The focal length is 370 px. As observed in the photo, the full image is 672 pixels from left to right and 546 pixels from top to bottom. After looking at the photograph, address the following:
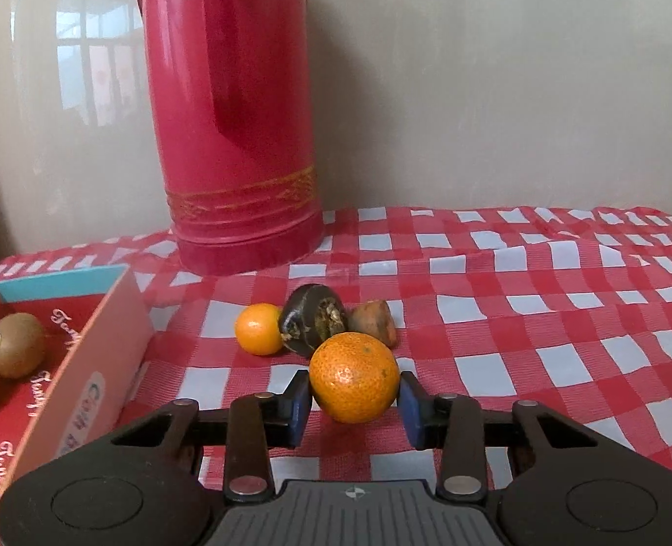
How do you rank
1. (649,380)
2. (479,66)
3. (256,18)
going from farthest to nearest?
(479,66) → (256,18) → (649,380)

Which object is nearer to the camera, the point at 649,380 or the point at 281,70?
the point at 649,380

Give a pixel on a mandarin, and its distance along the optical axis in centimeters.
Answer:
(354, 377), 13.0 centimeters

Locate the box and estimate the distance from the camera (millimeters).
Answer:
[110,345], 181 millimeters

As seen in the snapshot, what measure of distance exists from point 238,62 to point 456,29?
0.269 m

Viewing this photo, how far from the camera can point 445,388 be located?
0.621 feet

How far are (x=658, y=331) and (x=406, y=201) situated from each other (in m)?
0.317

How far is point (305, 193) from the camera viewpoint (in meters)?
0.315

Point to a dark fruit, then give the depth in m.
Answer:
[313,321], 0.200 m

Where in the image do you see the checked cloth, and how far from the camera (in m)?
(551, 325), 0.223 m

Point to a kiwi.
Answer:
(15,344)

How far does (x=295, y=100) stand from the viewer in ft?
0.899

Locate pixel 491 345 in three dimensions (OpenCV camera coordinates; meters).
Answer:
(0.099, 0.046, 0.214)

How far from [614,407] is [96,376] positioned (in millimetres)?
292

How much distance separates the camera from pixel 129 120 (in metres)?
0.383

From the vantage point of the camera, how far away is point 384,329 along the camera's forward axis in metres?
0.208

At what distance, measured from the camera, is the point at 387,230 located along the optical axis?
0.361 meters

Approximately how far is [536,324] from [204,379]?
0.734ft

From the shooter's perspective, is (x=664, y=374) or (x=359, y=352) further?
(x=664, y=374)

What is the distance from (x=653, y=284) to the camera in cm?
24.9

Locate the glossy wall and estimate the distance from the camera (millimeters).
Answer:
[92,76], 348 millimeters

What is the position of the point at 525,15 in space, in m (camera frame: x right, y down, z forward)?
(0.219, -0.314, 0.313)

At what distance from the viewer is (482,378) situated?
192mm
